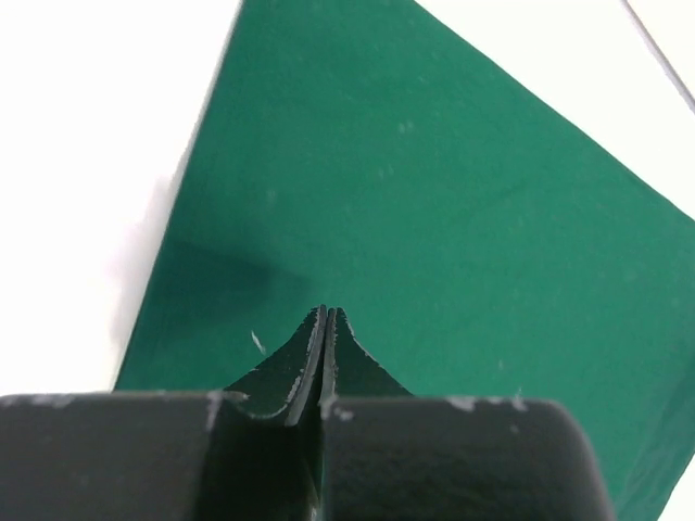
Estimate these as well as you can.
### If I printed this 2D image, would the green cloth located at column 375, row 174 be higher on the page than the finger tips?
yes

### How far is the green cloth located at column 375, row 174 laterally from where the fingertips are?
1.6 cm to the right

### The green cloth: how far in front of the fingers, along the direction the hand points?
5.5 cm

